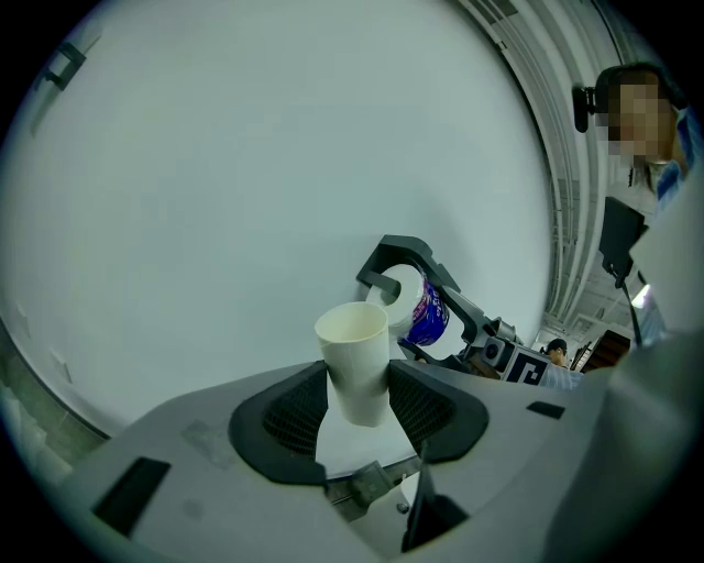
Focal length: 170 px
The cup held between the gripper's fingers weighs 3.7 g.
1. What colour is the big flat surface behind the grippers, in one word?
White
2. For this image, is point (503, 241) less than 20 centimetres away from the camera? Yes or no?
No.
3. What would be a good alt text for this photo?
A robotic gripper holds a cup while another gripper holds a container over a white surface.
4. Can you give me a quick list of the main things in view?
Cup, labelled container, grippers, white surface, people
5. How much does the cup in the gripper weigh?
The cup weighs 3.7 g.
